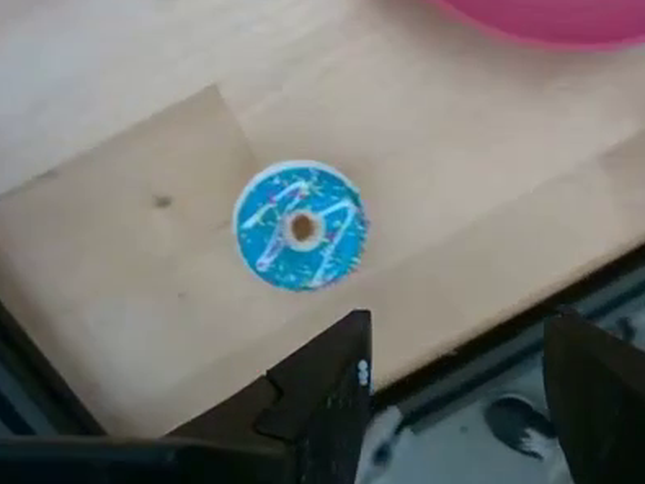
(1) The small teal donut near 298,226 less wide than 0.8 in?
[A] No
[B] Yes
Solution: [A]
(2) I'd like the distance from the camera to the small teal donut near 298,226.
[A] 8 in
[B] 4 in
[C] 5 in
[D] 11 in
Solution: [A]
